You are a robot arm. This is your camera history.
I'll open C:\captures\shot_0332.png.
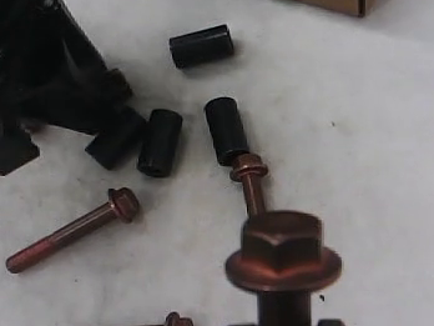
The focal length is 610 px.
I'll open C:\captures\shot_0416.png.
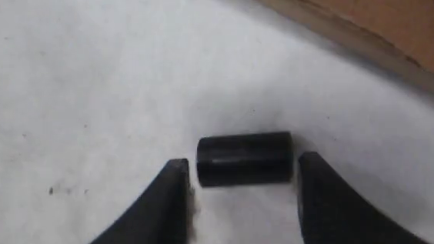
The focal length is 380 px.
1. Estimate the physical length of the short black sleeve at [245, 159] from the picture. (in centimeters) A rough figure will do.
3
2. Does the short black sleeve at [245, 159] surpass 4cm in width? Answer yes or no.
no
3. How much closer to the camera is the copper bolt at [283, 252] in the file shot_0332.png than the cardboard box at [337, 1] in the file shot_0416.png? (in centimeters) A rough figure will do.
4
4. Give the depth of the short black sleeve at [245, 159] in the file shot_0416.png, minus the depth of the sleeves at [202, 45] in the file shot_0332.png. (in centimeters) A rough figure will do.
-19
